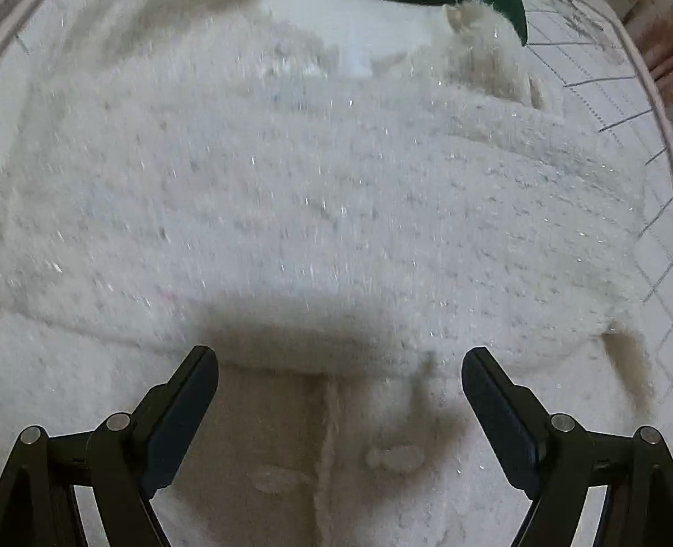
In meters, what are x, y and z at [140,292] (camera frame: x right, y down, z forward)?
(-0.087, 0.009, 0.137)

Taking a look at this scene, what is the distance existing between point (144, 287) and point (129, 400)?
0.054 meters

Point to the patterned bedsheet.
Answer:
(594, 61)

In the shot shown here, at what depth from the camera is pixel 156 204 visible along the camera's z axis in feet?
0.453

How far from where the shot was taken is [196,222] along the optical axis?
0.456 feet

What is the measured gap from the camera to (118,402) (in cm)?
13.3

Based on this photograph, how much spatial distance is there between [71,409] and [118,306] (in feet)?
0.215

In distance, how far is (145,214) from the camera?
13.7 cm

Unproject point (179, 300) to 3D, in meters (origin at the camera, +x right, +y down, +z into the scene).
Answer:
(-0.067, 0.012, 0.138)

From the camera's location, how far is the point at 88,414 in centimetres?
12.9

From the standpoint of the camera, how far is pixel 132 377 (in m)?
0.137

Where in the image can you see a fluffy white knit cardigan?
[314, 191]

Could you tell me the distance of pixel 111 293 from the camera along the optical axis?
5.37 inches

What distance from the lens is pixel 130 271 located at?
0.137 metres
